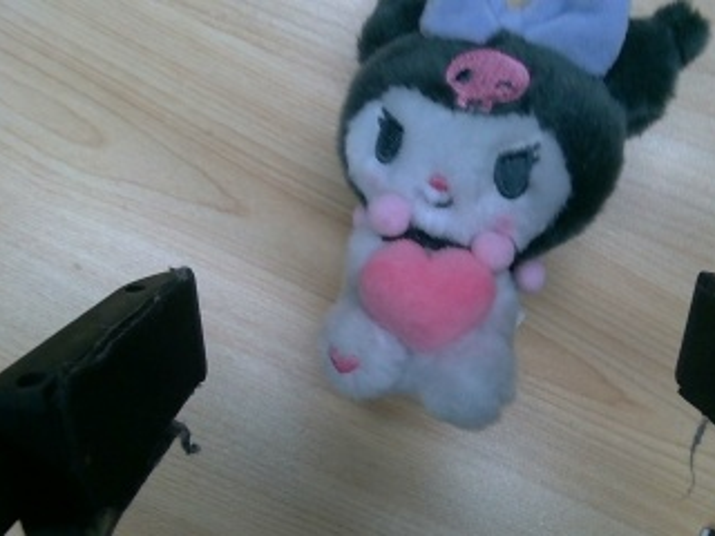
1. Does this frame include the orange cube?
No
2. Find the small plush doll and give the pixel.
(x=450, y=190)
